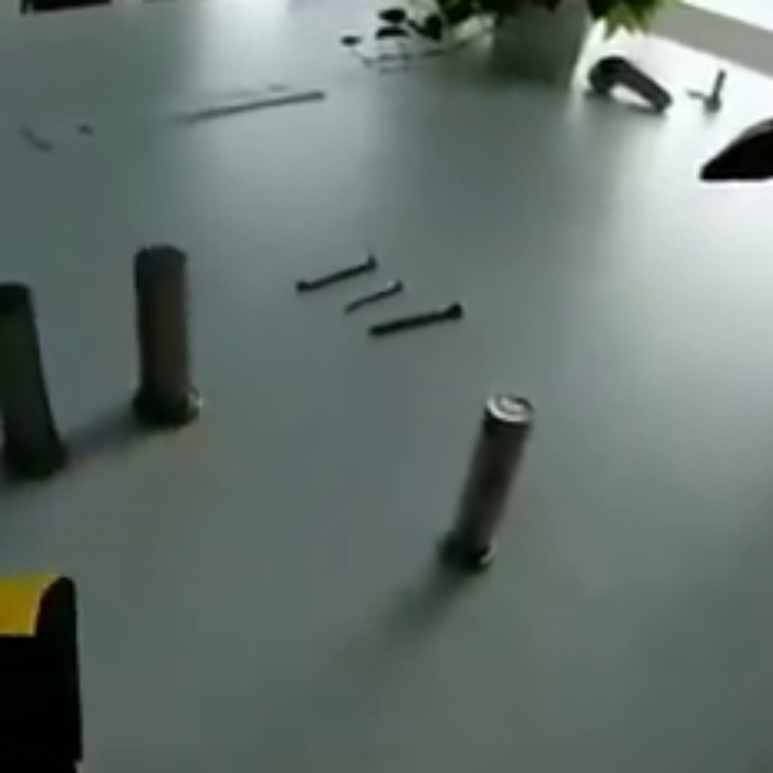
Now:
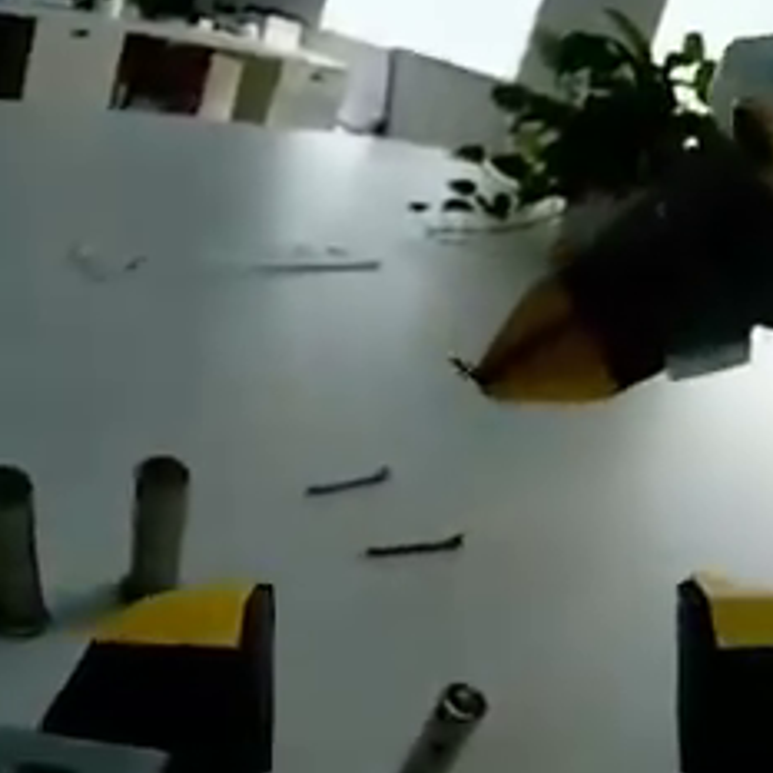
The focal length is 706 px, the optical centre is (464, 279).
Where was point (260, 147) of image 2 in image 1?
[182, 14]
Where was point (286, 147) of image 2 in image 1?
[209, 11]
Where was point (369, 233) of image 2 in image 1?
[308, 69]
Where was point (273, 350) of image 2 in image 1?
[237, 175]
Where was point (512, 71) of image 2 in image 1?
out of view
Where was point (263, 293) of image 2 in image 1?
[215, 132]
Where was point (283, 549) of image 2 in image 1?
[283, 344]
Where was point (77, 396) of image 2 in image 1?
[53, 247]
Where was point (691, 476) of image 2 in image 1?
[666, 241]
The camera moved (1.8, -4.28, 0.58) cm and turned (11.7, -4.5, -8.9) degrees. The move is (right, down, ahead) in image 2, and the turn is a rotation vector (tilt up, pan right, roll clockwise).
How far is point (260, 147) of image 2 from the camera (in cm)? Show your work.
Same point in image 1: (182, 14)
Lens distortion: too large to triangulate
Estimated depth ≈ 102.2 cm
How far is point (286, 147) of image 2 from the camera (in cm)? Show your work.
Same point in image 1: (209, 11)
Lens distortion: too large to triangulate
Estimated depth ≈ 108.1 cm
